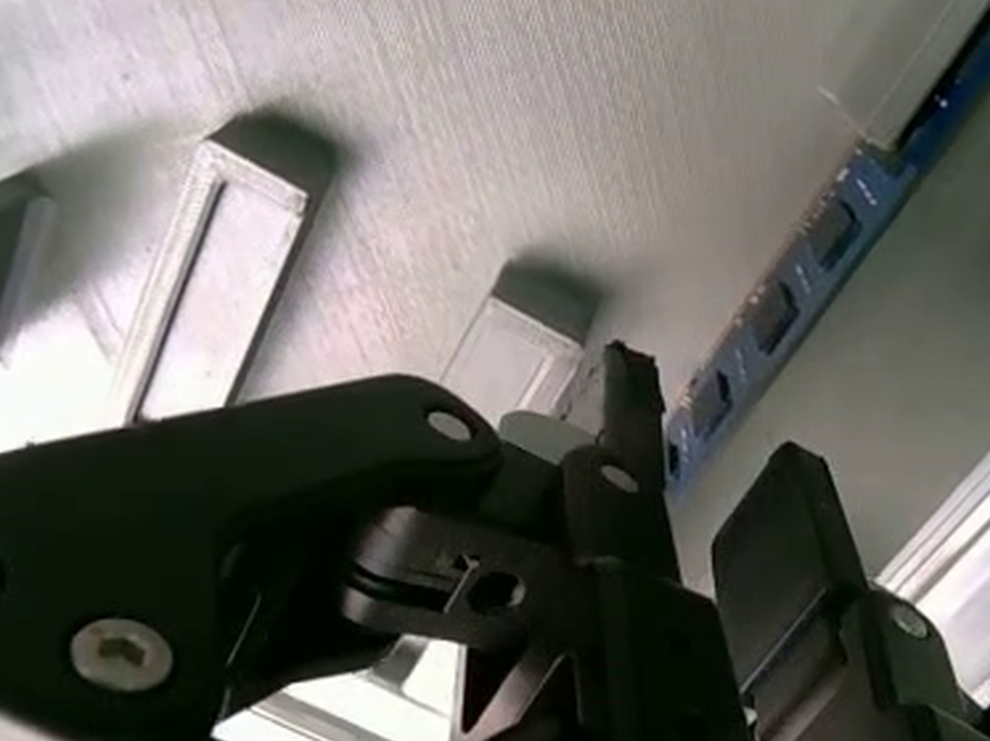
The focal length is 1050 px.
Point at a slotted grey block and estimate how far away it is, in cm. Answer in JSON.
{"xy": [260, 175], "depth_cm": 15.2}
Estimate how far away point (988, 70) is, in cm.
12.9
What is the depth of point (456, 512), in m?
0.109
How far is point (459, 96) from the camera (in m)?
0.157
